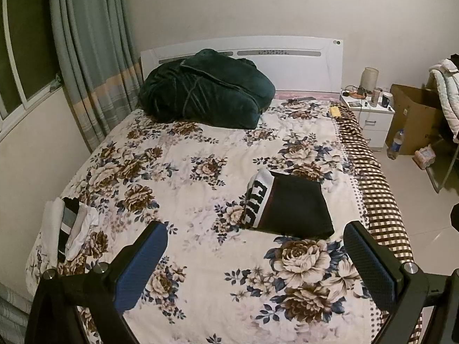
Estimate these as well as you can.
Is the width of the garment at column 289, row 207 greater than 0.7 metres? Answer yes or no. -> No
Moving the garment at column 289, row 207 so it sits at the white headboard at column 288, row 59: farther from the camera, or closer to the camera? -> farther
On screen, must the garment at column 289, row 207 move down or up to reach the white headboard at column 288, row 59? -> up
